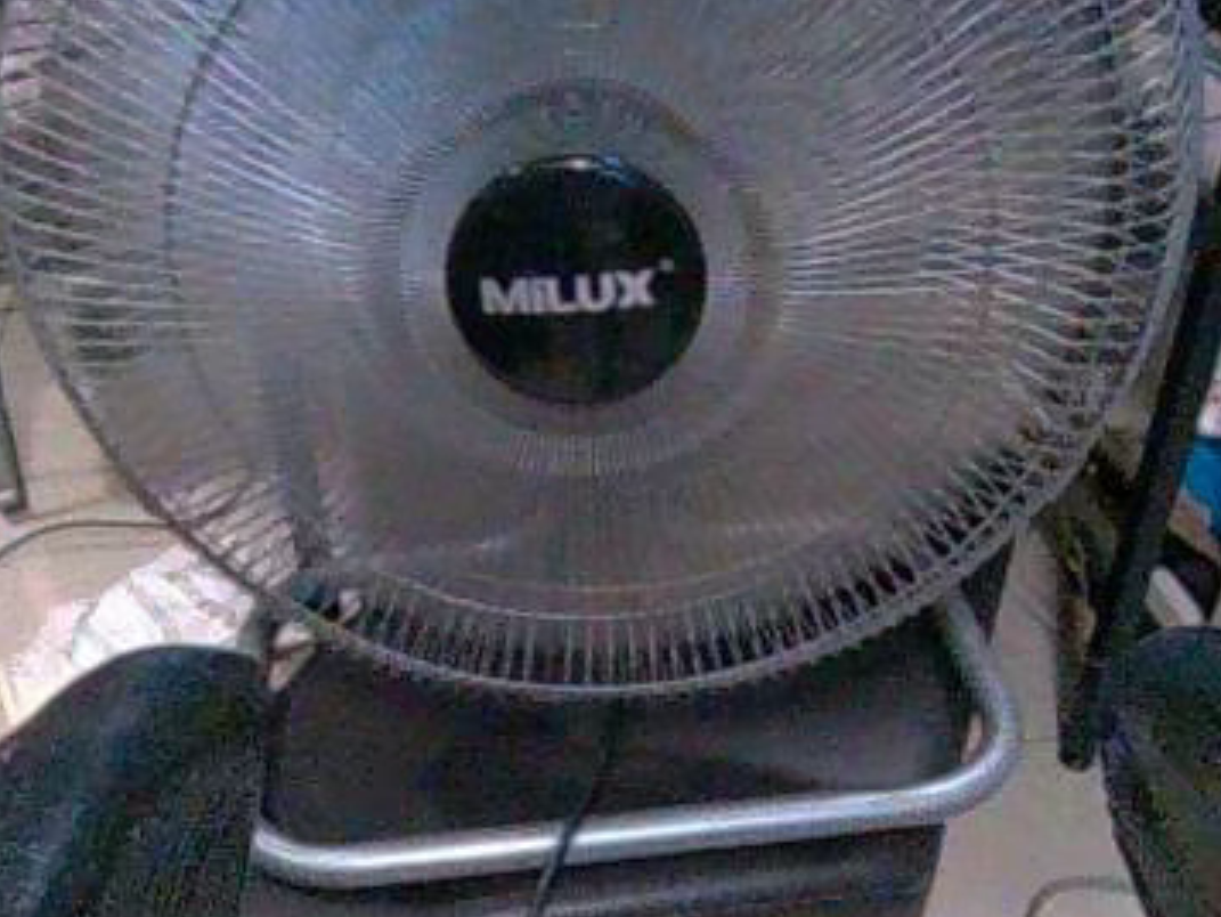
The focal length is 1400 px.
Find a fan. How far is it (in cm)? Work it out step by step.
Location: (600, 196)
Endpoints: (5, 224), (1185, 224)
Size in the image = 1185 - 5 = 1180 px
True size: about 42.5 cm
Depth = focal length * true size / size in the image = 1400 * 42.5 / 1180 = 50.4 cm
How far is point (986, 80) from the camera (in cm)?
47.1
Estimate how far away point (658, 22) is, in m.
0.46
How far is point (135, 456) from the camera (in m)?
0.55
